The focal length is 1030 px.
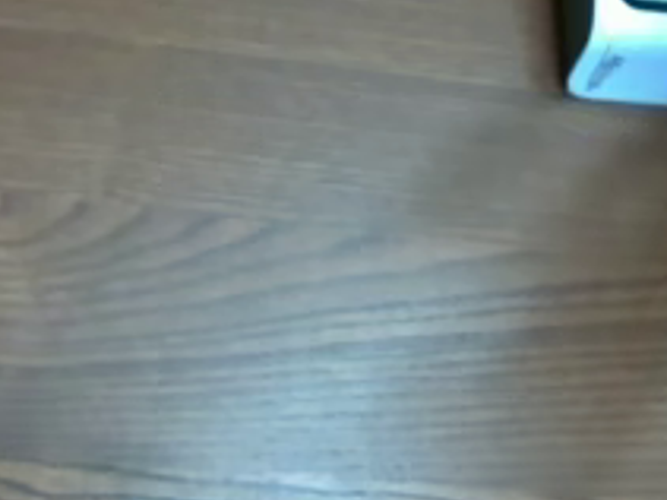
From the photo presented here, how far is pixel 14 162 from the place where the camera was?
0.50 m

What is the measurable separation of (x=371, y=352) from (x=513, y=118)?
0.501ft

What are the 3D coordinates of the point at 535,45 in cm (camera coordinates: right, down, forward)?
(11.4, -11.5, 56.9)

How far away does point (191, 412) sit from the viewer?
479 mm

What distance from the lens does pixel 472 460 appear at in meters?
0.49

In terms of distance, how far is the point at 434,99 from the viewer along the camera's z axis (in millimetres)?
548

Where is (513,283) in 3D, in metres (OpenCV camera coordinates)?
(0.092, 0.016, 0.525)

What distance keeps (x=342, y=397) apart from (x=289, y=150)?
0.417 ft

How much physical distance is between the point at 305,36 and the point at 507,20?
0.12m

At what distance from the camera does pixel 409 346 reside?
0.51 metres

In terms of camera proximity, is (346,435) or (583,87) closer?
(346,435)

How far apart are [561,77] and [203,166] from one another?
0.675 feet

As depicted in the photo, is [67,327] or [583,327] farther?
[583,327]

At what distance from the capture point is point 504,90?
21.94 inches

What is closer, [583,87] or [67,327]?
[67,327]

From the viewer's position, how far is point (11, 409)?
0.47m

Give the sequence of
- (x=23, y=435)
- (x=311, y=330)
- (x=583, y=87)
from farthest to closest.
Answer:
(x=583, y=87)
(x=311, y=330)
(x=23, y=435)

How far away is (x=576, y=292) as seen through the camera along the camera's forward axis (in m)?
0.53

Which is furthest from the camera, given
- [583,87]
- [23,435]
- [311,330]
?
[583,87]

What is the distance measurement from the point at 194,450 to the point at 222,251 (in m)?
0.09

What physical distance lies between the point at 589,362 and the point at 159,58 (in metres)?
0.27

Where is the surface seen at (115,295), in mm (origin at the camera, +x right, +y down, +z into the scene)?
(-102, 21, 489)

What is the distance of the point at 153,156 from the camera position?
1.678 ft
